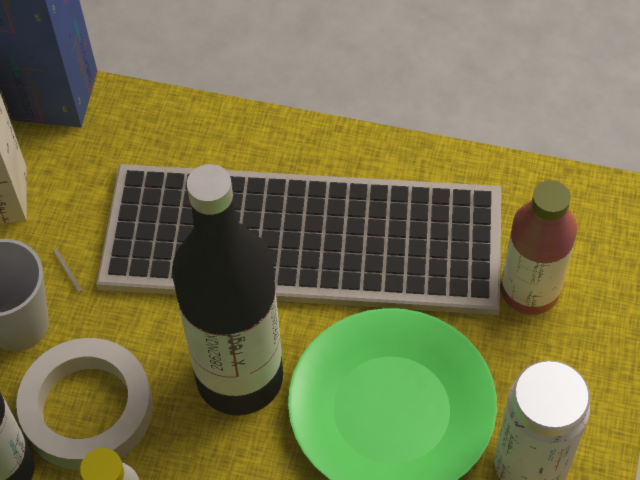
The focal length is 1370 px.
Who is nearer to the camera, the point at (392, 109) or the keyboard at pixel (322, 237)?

the keyboard at pixel (322, 237)

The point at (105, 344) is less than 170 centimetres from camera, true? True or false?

true

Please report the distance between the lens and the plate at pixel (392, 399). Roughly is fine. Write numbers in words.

one hundred sixteen centimetres

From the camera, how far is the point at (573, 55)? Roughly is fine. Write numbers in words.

two hundred twenty-five centimetres

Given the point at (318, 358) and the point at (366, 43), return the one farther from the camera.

the point at (366, 43)

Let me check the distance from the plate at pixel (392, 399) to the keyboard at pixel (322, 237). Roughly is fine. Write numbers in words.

seventeen centimetres

